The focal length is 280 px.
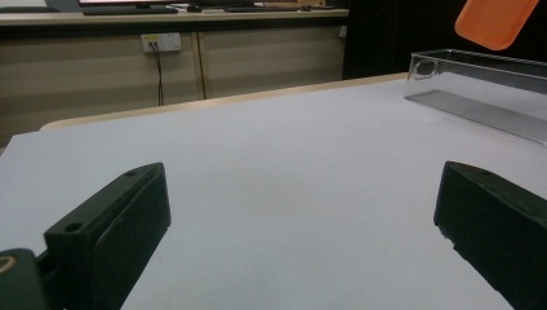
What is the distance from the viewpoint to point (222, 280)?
17.7 centimetres

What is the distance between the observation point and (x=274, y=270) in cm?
18.4

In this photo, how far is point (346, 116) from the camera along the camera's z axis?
403mm

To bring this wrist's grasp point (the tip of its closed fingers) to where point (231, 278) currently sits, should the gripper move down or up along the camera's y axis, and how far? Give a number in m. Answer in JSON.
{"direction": "down", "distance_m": 0.071}

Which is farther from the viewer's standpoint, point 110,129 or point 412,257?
point 110,129

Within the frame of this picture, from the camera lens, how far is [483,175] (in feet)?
0.263

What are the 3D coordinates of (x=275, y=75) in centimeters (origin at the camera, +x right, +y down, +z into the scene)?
(0.9, -48.3, 170.3)

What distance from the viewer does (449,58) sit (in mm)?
479

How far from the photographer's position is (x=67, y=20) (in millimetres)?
1122

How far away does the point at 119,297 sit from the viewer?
0.215ft

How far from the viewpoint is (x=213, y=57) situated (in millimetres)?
1483

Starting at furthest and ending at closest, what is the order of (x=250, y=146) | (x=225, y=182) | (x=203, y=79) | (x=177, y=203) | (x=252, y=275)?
(x=203, y=79) → (x=250, y=146) → (x=225, y=182) → (x=177, y=203) → (x=252, y=275)

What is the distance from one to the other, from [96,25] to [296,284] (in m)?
1.398

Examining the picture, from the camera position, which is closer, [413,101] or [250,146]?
[250,146]

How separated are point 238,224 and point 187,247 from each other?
0.134 feet

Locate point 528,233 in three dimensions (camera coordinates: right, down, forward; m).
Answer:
(0.058, 0.018, 0.063)

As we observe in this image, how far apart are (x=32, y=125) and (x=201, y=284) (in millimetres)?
1477

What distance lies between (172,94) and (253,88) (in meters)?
0.474

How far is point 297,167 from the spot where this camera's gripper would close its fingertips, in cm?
17.7

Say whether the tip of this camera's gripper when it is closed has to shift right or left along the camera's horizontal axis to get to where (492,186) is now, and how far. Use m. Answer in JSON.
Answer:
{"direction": "right", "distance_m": 0.048}

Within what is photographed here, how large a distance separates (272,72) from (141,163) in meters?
1.488

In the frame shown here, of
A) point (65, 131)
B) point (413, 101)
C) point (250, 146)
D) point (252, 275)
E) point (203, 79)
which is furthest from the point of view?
point (203, 79)

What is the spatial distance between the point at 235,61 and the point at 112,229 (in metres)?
1.589

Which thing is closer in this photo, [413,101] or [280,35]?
[413,101]

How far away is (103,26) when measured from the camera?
1.179 m

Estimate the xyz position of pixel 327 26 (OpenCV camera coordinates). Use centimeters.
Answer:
(31.7, -76.8, 166.7)

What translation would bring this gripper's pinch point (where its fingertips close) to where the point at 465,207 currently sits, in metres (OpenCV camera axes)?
(0.046, 0.008, -0.032)
